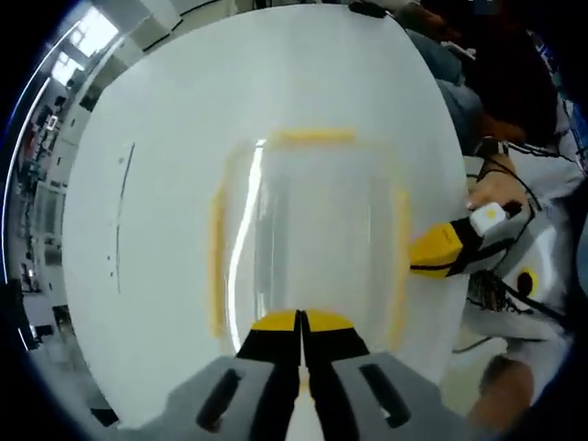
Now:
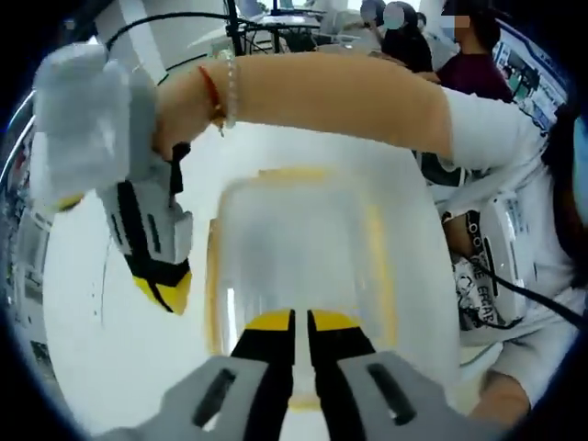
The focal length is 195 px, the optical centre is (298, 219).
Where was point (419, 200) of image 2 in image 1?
[449, 179]
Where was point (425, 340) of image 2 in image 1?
[428, 329]
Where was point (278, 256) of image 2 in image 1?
[293, 230]
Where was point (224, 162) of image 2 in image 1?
[234, 120]
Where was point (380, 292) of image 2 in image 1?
[395, 276]
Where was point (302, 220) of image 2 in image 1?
[321, 190]
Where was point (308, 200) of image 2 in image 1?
[328, 167]
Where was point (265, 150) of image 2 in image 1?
[280, 106]
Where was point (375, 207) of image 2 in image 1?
[401, 181]
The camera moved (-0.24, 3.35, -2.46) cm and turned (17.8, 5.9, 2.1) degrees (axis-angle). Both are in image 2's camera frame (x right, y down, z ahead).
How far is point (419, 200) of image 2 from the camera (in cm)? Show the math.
In image 1: (449, 179)
Lens distortion: too large to triangulate
Depth ≈ 24.8 cm
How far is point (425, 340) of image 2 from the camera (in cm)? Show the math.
In image 1: (428, 329)
Lens distortion: too large to triangulate
Depth ≈ 16.5 cm
